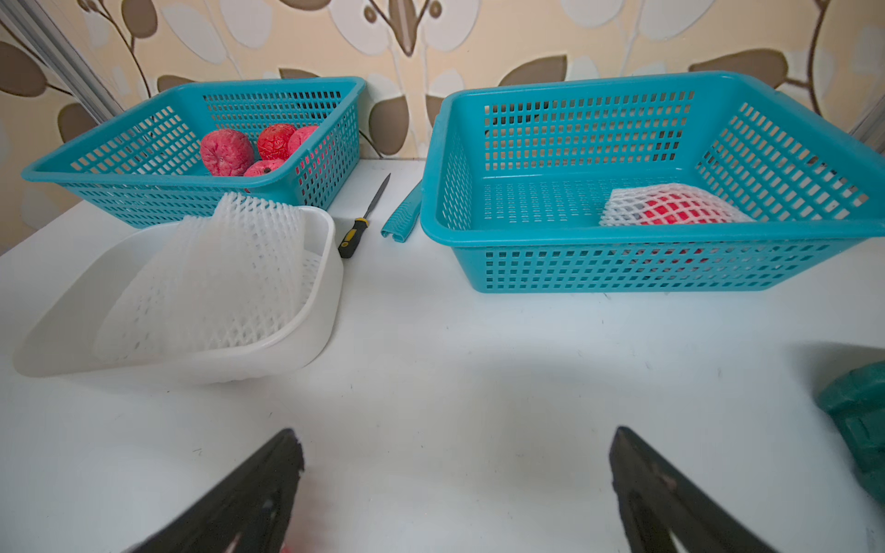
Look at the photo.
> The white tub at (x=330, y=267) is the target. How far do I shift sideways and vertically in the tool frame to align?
left by 113 mm and down by 38 mm
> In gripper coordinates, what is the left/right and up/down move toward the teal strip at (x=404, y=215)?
left by 60 mm and down by 29 mm
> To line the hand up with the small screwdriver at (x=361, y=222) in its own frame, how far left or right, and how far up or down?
left by 117 mm and down by 38 mm
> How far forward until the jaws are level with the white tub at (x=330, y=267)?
around 196 mm
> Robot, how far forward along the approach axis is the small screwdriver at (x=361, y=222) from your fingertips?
around 318 mm
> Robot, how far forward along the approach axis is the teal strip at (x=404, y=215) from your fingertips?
around 319 mm
